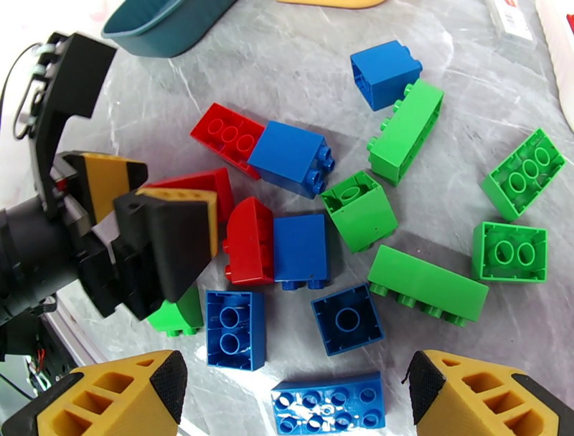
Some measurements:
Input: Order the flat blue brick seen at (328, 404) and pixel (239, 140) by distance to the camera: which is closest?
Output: The flat blue brick seen at (328, 404)
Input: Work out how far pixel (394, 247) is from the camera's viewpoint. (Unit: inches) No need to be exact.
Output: 7 inches
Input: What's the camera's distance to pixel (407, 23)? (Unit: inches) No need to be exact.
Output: 8 inches
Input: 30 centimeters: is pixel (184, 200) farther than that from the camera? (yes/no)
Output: No
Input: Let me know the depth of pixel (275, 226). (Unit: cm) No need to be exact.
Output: 18 centimeters
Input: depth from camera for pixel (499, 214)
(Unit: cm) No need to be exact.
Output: 16 centimeters
